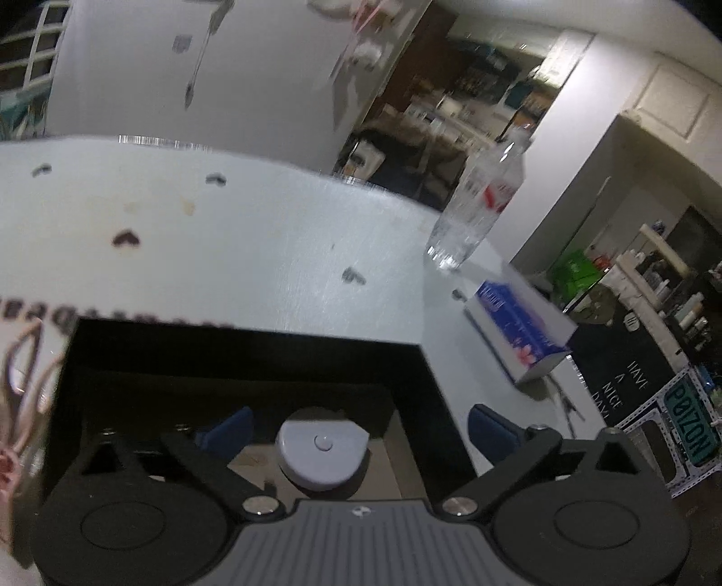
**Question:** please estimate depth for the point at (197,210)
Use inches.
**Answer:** 13 inches

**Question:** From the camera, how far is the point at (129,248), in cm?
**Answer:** 24 centimetres

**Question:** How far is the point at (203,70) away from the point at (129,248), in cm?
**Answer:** 92 centimetres

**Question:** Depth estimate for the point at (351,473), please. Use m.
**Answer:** 0.18 metres

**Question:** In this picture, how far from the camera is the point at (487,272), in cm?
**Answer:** 53 centimetres

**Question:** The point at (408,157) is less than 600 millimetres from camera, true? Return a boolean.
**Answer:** False

